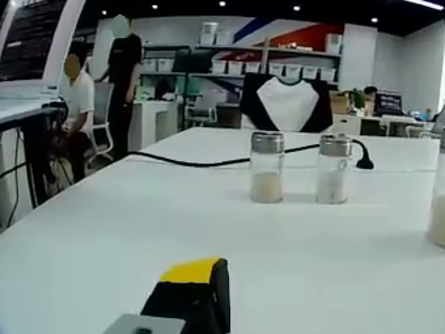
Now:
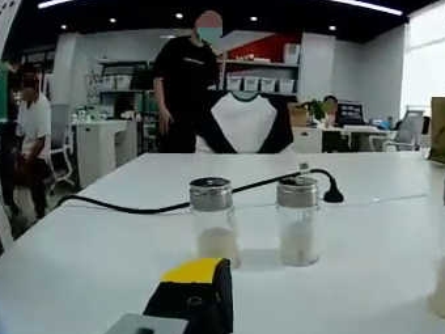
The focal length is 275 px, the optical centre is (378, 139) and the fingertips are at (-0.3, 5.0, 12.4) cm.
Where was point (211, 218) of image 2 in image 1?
[264, 163]
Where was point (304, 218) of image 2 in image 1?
[339, 168]
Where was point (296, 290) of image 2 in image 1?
[325, 218]
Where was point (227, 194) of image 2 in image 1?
[281, 142]
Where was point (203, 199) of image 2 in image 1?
[262, 144]
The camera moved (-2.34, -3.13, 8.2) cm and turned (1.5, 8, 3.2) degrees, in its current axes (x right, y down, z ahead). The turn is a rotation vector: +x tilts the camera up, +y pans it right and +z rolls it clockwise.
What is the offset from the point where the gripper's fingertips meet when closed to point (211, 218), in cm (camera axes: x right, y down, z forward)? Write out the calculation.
Same point in image 1: (264, 163)
Lens distortion: too large to triangulate
Depth ≈ 21.2 cm
Right of the camera ≈ -15.4 cm
Down from the camera ≈ 7.3 cm
From the fingertips = (right, down, depth) − fingertips = (-15.4, 7.3, 21.2) − (-0.3, 5.0, 12.4) = (-15.1, 2.3, 8.8) cm
Between the fingers? no
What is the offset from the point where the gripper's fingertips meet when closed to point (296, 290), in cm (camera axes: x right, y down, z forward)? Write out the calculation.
Same point in image 1: (325, 218)
Lens distortion: too large to triangulate
Depth ≈ 21.5 cm
Right of the camera ≈ -7.4 cm
Down from the camera ≈ 13.7 cm
From the fingertips = (right, down, depth) − fingertips = (-7.4, 13.7, 21.5) − (-0.3, 5.0, 12.4) = (-7.1, 8.7, 9.1) cm
Between the fingers? no
